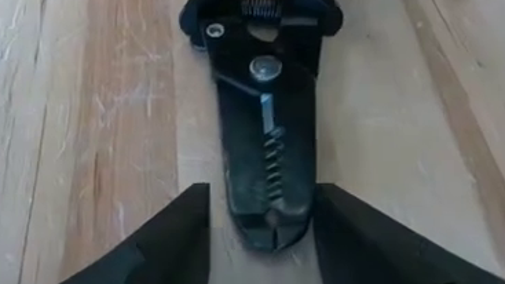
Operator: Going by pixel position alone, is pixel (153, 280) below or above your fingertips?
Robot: Pixel (153, 280) appears below the fingertips in the 2D image.
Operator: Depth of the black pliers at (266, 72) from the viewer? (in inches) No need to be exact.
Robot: Measured from the camera, the black pliers at (266, 72) is 5 inches away.
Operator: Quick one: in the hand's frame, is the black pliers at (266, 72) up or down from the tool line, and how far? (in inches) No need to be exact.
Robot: The vertical component of the black pliers at (266, 72)'s offset from the gripper axis, in the wrist image, is 1 inch up.
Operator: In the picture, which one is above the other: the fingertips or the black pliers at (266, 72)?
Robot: In the picture, the black pliers at (266, 72) is above the fingertips.
